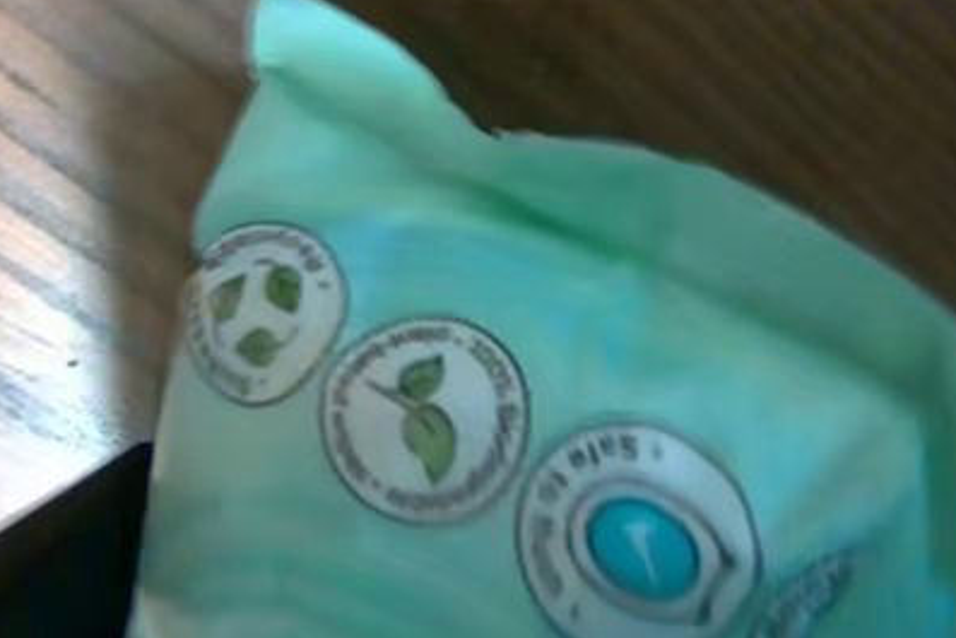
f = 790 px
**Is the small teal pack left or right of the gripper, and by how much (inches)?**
0.4 in right

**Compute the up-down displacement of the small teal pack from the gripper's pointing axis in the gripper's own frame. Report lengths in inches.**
1.2 in up

